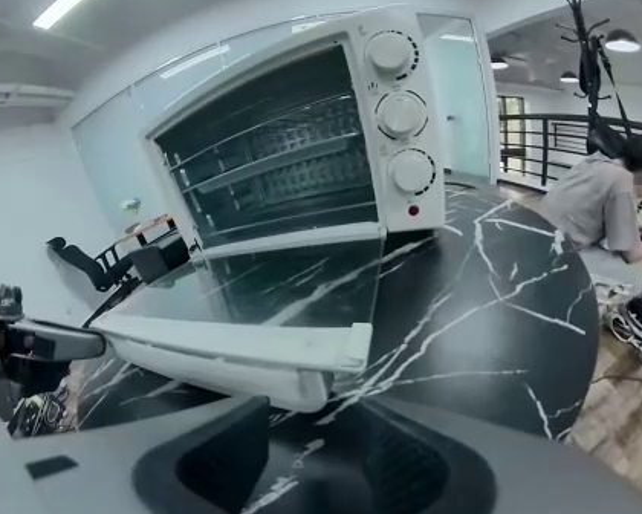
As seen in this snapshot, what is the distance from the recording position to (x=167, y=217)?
5.814ft

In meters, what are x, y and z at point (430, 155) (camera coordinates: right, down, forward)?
(0.117, -0.111, 0.229)

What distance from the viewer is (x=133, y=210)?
72.49 inches

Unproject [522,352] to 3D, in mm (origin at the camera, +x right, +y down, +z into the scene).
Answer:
(137, 61, 119)

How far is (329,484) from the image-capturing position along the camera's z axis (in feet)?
0.27

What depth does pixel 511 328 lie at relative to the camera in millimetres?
139

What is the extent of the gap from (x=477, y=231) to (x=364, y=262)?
0.17 meters

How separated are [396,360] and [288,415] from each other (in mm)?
82

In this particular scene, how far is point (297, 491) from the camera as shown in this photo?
81mm

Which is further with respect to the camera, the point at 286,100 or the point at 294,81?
the point at 286,100

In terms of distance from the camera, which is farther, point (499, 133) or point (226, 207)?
point (499, 133)

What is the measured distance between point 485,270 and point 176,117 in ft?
1.45

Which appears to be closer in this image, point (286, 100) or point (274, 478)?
point (274, 478)

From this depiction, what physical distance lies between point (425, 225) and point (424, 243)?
3.1 cm

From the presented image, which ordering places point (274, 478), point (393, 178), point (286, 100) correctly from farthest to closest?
point (286, 100), point (393, 178), point (274, 478)

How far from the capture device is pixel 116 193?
236.1cm

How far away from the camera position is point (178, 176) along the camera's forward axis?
353mm

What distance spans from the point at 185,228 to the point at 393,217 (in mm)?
347

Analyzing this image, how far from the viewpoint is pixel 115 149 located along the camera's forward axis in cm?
215.2

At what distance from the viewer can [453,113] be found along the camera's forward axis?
258.1cm

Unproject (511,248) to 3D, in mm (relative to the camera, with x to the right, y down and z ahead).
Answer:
(224, -15, 229)

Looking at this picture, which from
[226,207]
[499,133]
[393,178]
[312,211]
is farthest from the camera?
[499,133]
